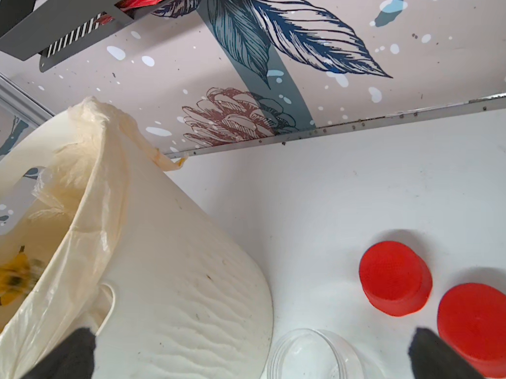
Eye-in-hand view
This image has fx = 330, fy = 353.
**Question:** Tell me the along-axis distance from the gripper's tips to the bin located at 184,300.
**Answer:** I'd say 5.4 inches.

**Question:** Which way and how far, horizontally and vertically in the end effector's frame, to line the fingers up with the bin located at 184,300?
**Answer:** You'd move 2.2 inches to the left and 5.5 inches down.

